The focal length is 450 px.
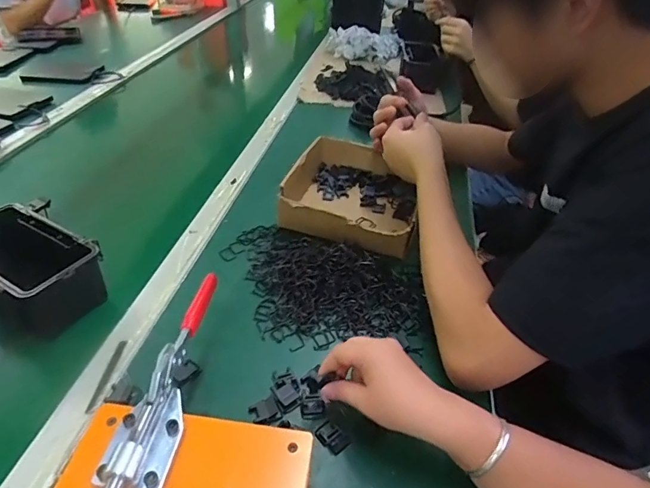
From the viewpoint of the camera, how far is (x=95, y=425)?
365 mm

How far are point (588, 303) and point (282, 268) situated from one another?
0.353m

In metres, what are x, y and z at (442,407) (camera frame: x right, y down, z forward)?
(0.103, 0.144, 0.399)

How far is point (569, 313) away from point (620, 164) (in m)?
0.166

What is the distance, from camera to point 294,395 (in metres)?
0.472

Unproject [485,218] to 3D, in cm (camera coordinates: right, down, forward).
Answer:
(40.5, -6.5, 114.3)

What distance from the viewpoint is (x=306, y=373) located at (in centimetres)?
49.6

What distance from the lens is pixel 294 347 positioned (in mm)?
525

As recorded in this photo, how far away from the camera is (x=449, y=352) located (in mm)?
489

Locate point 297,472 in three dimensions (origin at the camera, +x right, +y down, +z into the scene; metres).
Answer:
(-0.021, 0.176, 0.351)

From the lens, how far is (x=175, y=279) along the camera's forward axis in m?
0.598

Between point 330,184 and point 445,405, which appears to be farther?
point 330,184

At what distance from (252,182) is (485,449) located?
1.793ft

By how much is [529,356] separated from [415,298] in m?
0.178

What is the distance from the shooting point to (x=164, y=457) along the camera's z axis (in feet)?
1.109

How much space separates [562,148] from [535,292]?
0.678ft

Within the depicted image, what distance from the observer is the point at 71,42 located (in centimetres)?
130.3

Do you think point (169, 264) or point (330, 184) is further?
point (330, 184)

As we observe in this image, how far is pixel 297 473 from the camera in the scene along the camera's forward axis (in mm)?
351

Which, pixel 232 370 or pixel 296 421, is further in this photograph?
pixel 232 370

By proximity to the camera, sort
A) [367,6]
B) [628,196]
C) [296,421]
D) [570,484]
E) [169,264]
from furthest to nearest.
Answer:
[367,6]
[169,264]
[628,196]
[296,421]
[570,484]

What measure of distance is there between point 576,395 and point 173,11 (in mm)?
1573

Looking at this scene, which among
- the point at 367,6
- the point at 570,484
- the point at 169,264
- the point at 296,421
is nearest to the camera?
the point at 570,484
